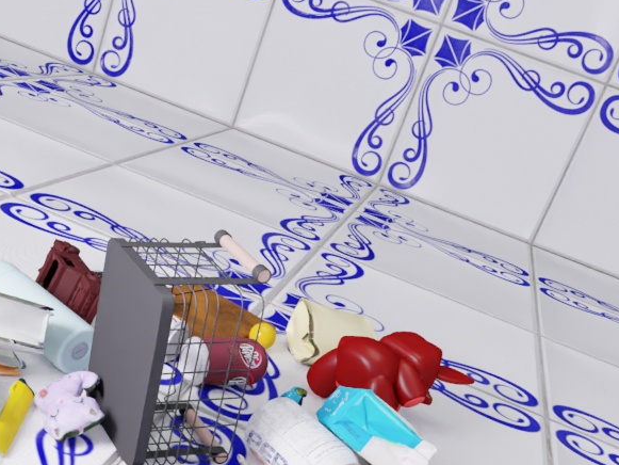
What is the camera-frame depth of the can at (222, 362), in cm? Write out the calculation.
Opposite edges: (177, 360), (268, 363)
Actual span parallel to the image plane ≈ 12.0 cm
Span in pixels = sqrt((268 - 177)^2 + (363 - 360)^2) = 91 px
Focal length ≈ 980 px
Distance = focal length * actual span / span in pixels = 980 * 12.0 / 91 = 129.2 cm
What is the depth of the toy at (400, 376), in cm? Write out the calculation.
Opposite edges: (312, 392), (471, 378)
Actual span parallel to the image plane ≈ 22.5 cm
Span in pixels = sqrt((471 - 312)^2 + (392 - 378)^2) = 160 px
Distance = focal length * actual span / span in pixels = 980 * 22.5 / 160 = 137.8 cm
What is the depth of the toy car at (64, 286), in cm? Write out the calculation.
Opposite edges: (39, 268), (96, 313)
Actual span parallel to the image plane ≈ 10.1 cm
Span in pixels = sqrt((96 - 39)^2 + (313 - 268)^2) = 73 px
Distance = focal length * actual span / span in pixels = 980 * 10.1 / 73 = 135.6 cm
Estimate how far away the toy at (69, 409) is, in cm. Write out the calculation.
Opposite edges: (36, 405), (99, 379)
Actual span parallel to the image plane ≈ 7.4 cm
Span in pixels = sqrt((99 - 36)^2 + (405 - 379)^2) = 68 px
Distance = focal length * actual span / span in pixels = 980 * 7.4 / 68 = 106.6 cm
